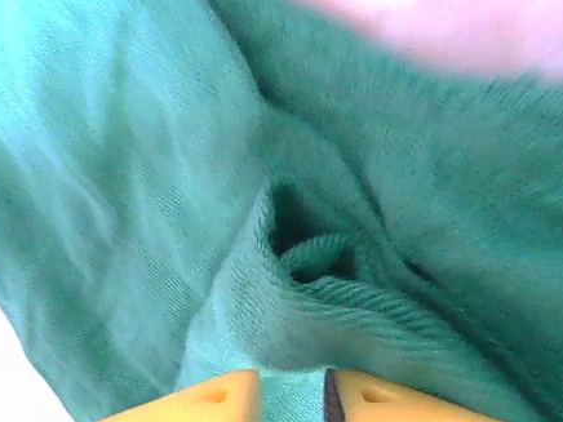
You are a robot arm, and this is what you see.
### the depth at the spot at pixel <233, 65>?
About 117mm

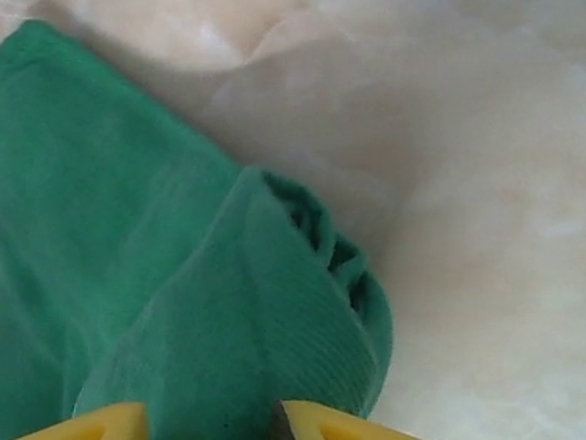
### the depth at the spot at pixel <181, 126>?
About 238mm

